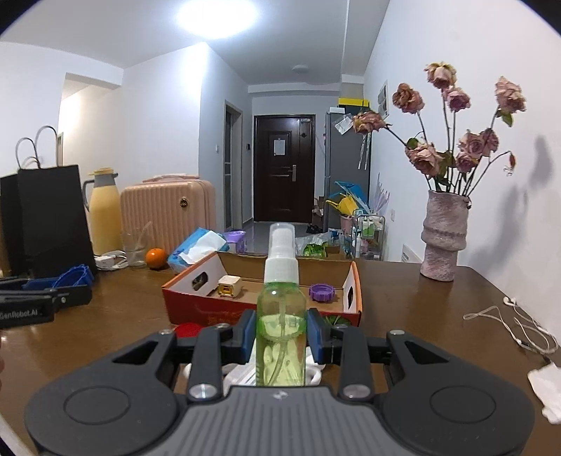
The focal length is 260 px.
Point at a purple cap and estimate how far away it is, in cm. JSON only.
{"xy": [322, 292], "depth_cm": 53.2}
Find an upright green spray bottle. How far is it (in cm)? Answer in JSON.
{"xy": [281, 316], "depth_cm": 13.0}
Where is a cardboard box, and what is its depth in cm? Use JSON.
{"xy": [234, 307], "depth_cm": 38.8}
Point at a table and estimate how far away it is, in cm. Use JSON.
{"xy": [421, 316], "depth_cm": 46.2}
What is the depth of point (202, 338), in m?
0.086
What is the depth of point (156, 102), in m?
2.615
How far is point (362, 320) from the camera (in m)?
0.462
